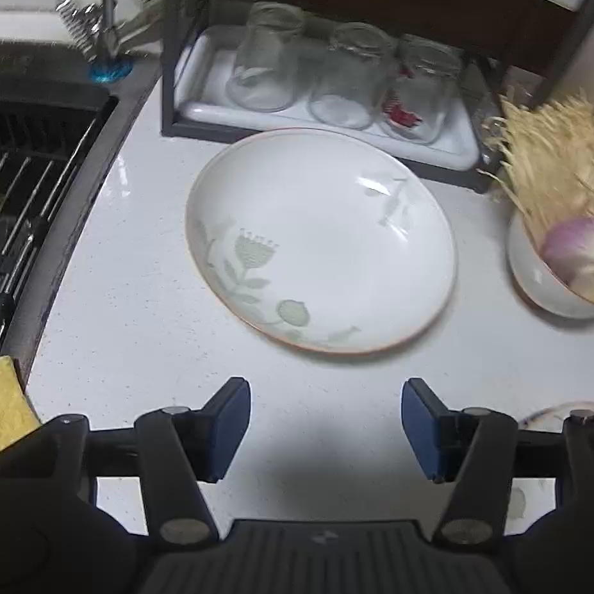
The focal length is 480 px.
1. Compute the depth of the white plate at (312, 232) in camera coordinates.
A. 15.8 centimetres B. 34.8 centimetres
B
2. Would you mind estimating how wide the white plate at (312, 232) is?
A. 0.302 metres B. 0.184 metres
B
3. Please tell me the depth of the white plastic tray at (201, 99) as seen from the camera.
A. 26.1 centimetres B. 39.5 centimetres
B
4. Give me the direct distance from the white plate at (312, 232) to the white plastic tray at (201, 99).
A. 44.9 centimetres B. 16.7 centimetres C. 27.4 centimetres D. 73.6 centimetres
B
